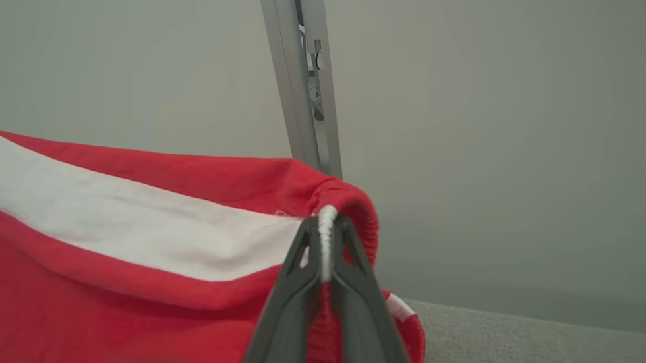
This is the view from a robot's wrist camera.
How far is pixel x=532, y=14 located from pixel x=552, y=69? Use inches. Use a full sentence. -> From pixel x=532, y=14 to pixel x=552, y=69 it is 2.2in.
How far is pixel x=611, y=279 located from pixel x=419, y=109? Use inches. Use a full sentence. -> From pixel x=611, y=279 to pixel x=419, y=109 it is 12.4in.
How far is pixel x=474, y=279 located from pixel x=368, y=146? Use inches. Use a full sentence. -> From pixel x=474, y=279 to pixel x=368, y=146 it is 9.8in.
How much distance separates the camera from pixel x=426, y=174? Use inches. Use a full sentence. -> The depth of pixel x=426, y=174 is 16.2in.
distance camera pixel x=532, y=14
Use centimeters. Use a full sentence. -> Looking through the camera, pixel x=532, y=14 is about 28.7cm away.
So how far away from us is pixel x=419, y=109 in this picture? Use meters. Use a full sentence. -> Relative to the camera, pixel x=419, y=109 sits at a depth of 0.371m.
